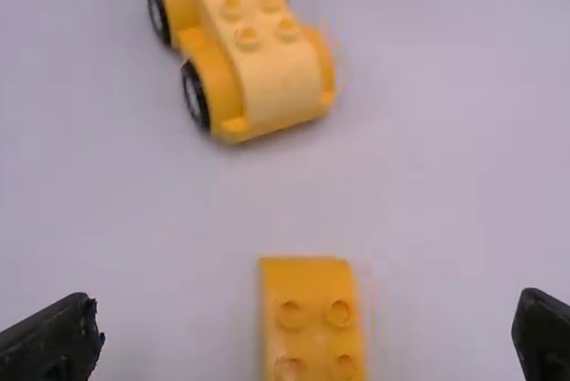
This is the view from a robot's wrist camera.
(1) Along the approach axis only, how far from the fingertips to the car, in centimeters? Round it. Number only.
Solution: 9
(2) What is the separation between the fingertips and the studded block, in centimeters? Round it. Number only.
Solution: 4
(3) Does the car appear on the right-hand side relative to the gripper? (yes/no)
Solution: No.
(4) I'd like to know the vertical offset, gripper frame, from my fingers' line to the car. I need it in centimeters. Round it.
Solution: up by 4
